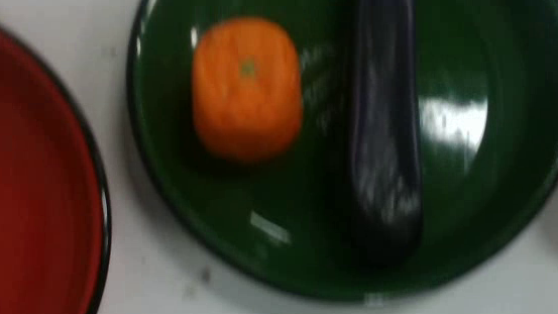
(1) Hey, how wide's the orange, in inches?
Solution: Around 2.0 inches
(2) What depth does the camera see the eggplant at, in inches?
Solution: Around 11.4 inches
